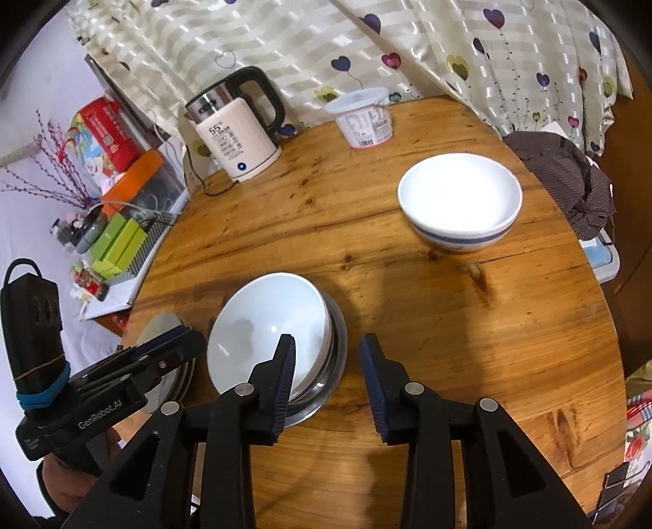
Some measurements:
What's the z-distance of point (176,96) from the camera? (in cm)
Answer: 46
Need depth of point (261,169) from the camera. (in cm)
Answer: 52
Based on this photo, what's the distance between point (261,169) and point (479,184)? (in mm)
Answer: 463
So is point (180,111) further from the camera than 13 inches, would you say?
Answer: Yes
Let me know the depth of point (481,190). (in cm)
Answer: 20
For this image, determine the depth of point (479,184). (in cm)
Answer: 20
